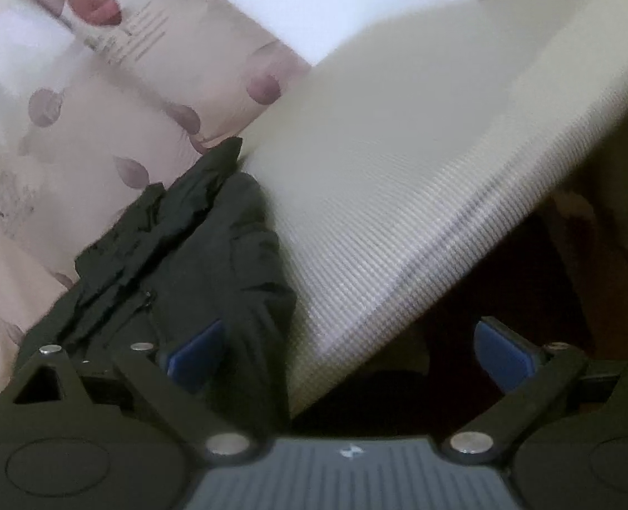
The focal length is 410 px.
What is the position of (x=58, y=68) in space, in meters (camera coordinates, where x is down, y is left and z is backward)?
(-0.323, 0.474, -0.592)

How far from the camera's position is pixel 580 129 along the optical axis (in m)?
0.183

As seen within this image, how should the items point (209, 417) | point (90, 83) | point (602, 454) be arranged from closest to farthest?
1. point (602, 454)
2. point (209, 417)
3. point (90, 83)

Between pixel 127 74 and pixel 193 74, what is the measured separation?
123mm

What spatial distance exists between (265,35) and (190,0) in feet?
0.502

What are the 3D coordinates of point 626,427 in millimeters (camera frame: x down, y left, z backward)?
(30, -51, -51)

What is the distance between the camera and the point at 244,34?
65.5 cm

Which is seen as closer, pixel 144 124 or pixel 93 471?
pixel 93 471

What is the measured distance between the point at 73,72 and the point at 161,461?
30.39 inches

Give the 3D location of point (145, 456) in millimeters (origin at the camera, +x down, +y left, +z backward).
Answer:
(31, 26, -54)

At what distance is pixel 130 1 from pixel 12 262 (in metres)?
0.562

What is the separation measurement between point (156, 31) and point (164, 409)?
28.60 inches

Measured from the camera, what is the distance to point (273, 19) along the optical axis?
25.57 inches

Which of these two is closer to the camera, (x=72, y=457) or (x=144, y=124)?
(x=72, y=457)

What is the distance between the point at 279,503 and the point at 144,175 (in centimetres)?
75.6

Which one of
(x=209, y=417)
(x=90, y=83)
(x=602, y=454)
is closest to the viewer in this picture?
(x=602, y=454)

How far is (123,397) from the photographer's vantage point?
0.083m

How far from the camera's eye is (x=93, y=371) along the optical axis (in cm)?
8.3

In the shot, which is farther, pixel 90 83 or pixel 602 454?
pixel 90 83

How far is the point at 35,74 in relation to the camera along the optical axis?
58.3cm

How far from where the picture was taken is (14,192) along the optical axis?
607mm

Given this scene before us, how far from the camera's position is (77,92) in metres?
0.619

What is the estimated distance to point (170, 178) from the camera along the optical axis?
73.2 centimetres
